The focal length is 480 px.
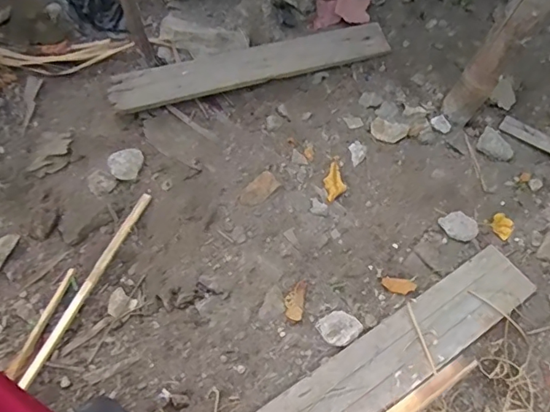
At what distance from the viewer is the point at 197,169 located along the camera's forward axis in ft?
3.066

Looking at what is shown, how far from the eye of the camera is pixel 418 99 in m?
0.988

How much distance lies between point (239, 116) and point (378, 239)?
0.381 meters

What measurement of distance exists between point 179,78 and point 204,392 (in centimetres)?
60.7

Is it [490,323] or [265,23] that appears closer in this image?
[490,323]

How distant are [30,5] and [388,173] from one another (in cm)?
90.4

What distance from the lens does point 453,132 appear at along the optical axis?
3.166 feet

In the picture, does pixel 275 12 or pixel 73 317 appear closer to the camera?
pixel 73 317

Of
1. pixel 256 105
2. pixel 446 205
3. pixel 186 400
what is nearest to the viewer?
pixel 186 400

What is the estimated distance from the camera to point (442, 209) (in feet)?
2.946

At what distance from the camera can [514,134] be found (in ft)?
3.094

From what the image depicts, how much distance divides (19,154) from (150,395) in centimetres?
53.8

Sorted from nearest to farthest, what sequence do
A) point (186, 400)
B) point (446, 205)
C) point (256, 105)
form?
1. point (186, 400)
2. point (446, 205)
3. point (256, 105)

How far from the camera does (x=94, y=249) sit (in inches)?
35.02

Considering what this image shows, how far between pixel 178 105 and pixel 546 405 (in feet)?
2.761

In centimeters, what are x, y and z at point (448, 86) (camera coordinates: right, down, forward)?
(37.0, -25.5, 100.2)

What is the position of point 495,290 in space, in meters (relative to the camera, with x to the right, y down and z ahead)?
(0.380, 0.145, 0.804)

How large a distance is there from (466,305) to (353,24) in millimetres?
656

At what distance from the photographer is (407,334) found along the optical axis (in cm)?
78.5

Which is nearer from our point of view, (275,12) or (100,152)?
(100,152)

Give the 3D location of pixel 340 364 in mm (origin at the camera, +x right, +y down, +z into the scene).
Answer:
(106, 255, 764)

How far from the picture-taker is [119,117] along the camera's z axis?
0.970 m

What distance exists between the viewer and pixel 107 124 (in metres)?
0.971
